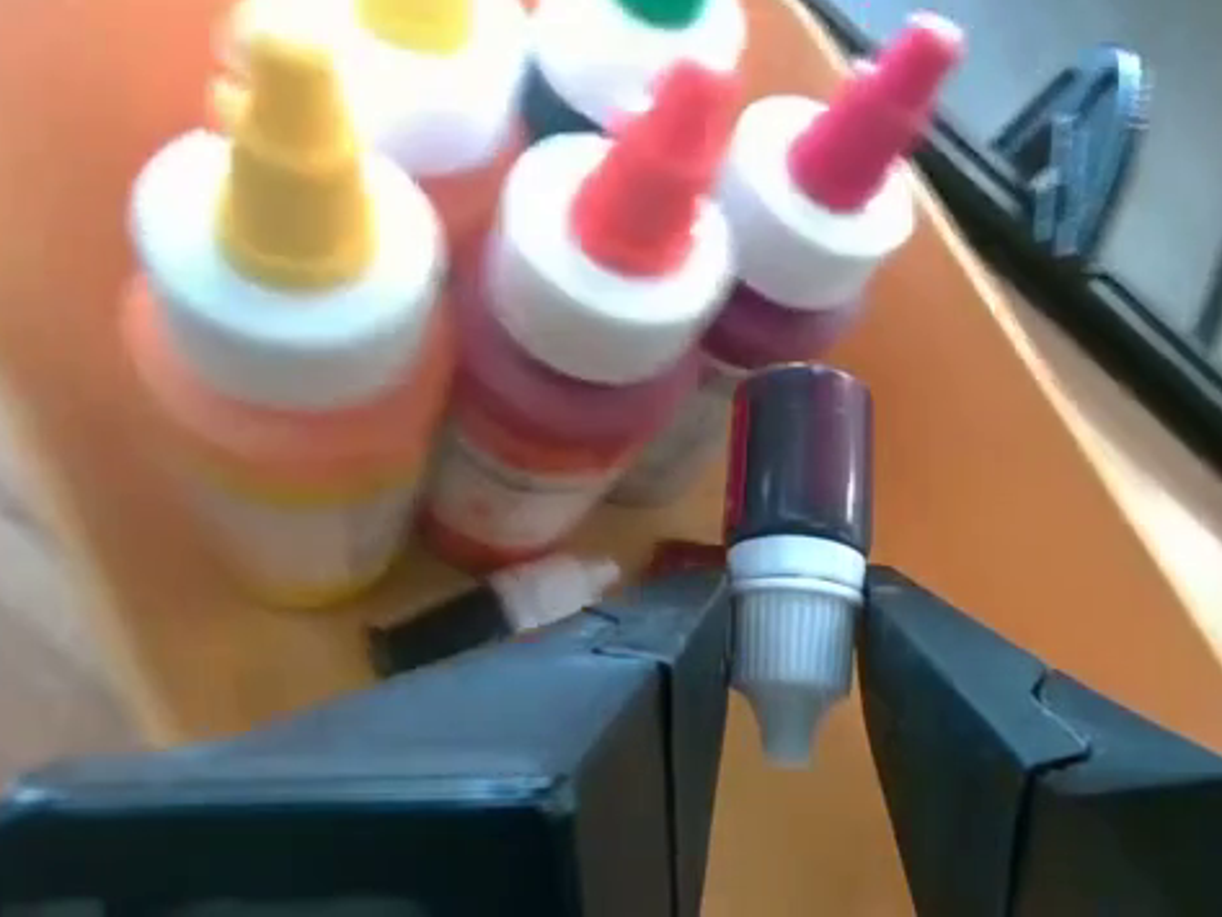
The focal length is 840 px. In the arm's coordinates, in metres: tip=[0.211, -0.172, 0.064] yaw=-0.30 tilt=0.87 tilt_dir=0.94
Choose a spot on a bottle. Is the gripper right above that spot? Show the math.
Bottle: at (789, 546)
Spot straight below the gripper: (803, 592)
Gap right in the image ≈ -0.008 m
Gap up in the image ≈ 0.002 m
Image right, in the arm's axes = (cos(yaw), sin(yaw)) = (cos(-0.30), sin(-0.30)) = (0.955, -0.296)
Image up, in the arm's axes = (-sin(yaw), cos(yaw)) = (0.296, 0.955)
Move = gap right × image right + gap up × image up = -0.008 × (0.955, -0.296) + 0.002 × (0.296, 0.955) = (-0.007, 0.004) m
Goal = tip + move = (0.211, -0.172) + (-0.007, 0.004) = (0.204, -0.168) m
Length of the move = √((-0.007)² + 0.004²) = 0.008 m
Lined up (within 0.02 m)? 0.008 < 0.02, so yes
